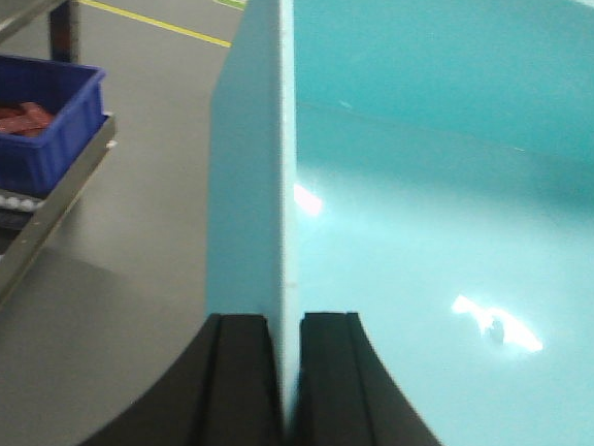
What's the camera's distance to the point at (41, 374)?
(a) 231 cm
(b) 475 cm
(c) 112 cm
(c) 112 cm
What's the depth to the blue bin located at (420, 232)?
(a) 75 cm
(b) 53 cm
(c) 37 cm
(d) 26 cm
(d) 26 cm
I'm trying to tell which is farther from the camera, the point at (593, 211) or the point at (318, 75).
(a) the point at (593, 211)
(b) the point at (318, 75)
(a) the point at (593, 211)
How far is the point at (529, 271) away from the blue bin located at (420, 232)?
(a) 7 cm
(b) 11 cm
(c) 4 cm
(a) 7 cm
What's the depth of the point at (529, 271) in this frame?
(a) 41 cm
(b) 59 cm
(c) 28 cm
(c) 28 cm
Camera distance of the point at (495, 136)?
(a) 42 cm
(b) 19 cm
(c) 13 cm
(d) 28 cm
(d) 28 cm
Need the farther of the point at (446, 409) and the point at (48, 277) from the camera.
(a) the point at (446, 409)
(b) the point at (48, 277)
(b) the point at (48, 277)
